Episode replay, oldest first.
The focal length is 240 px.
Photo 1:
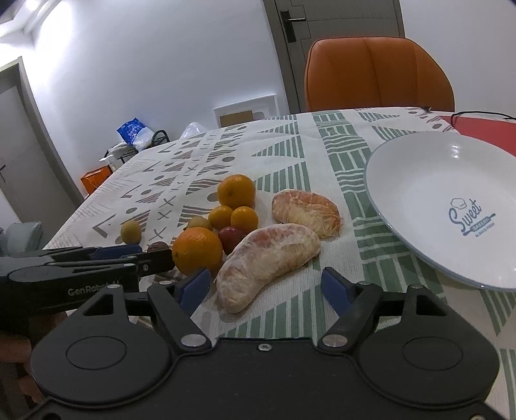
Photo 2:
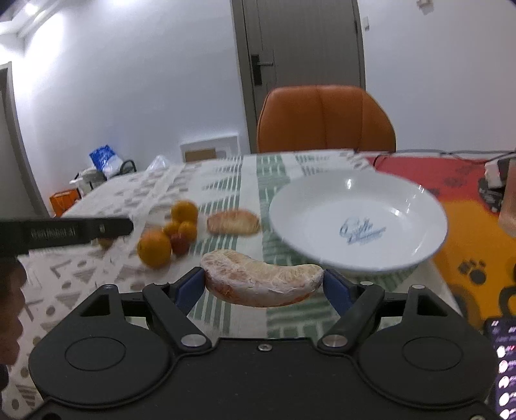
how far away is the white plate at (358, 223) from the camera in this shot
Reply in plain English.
In this image, the depth of the white plate at (358, 223) is roughly 27.6 cm.
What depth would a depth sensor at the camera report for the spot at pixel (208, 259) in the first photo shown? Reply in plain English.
The spot at pixel (208, 259) in the first photo shown lies at roughly 17.2 cm from the camera.
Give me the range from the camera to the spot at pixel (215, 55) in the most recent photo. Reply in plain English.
From where the picture was taken, the spot at pixel (215, 55) in the most recent photo is about 139.8 cm away.
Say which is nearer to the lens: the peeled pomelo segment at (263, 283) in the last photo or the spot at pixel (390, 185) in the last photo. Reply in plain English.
Between the peeled pomelo segment at (263, 283) in the last photo and the spot at pixel (390, 185) in the last photo, the one that comes first in depth is the peeled pomelo segment at (263, 283) in the last photo.
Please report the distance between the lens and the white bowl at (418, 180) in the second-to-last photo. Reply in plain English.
Seen from the camera, the white bowl at (418, 180) in the second-to-last photo lies at a depth of 20.0 cm.
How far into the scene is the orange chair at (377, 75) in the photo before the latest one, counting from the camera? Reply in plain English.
Along the camera's viewing axis, the orange chair at (377, 75) in the photo before the latest one is 57.6 cm out.
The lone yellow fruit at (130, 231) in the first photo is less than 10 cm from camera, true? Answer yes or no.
No
